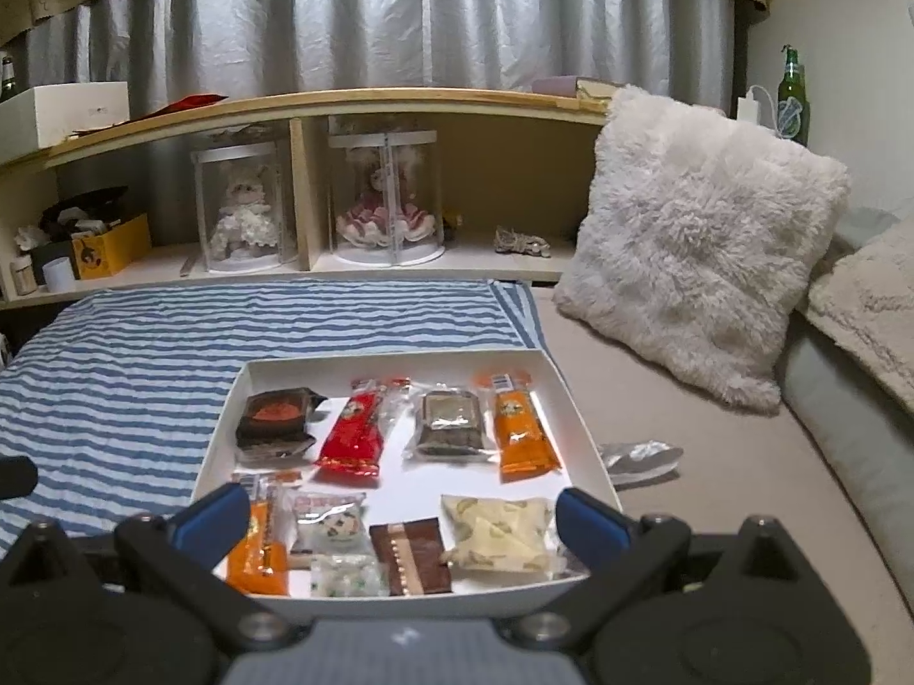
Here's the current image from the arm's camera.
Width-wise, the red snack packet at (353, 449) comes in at 4.8 centimetres.
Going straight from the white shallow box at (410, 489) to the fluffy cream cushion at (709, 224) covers 45.4 centimetres.
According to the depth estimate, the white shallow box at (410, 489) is 40.1 centimetres from the camera.
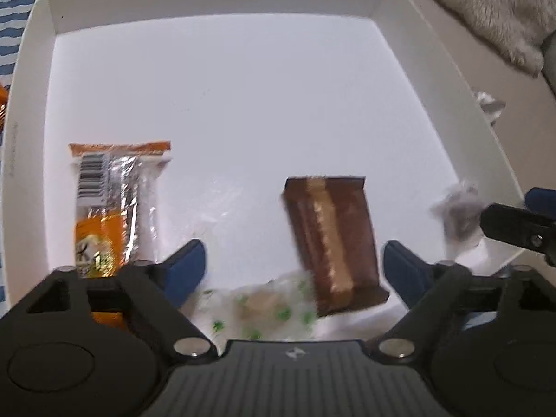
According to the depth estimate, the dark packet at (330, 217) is 20.8 centimetres from the camera.
